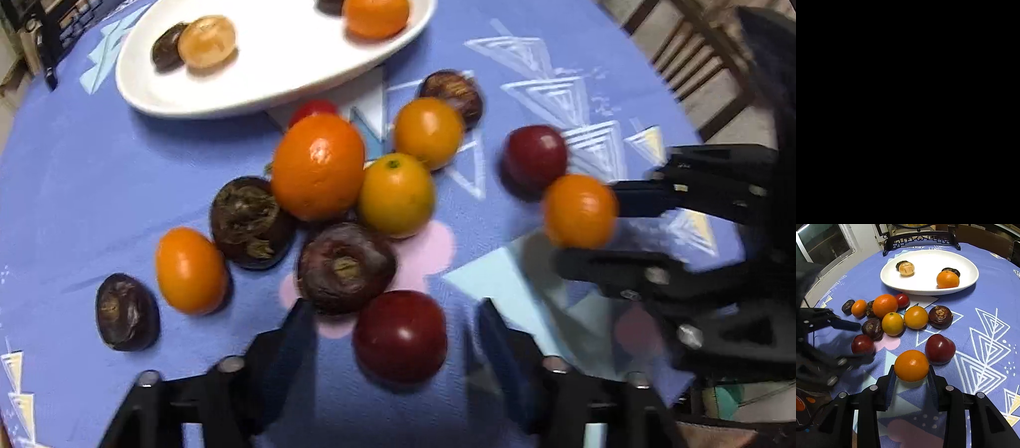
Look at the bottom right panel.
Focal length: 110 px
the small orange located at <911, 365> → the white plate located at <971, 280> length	21.4 cm
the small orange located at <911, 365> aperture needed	3.7 cm
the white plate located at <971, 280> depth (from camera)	17.6 cm
